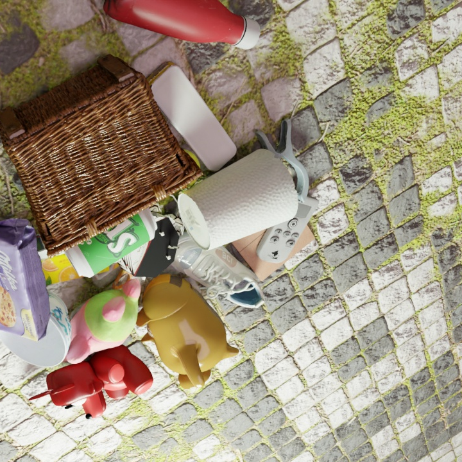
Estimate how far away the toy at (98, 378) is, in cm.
109.7
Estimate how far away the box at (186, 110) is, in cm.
94.4
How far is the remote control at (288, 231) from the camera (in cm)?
114.3
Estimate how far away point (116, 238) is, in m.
0.861
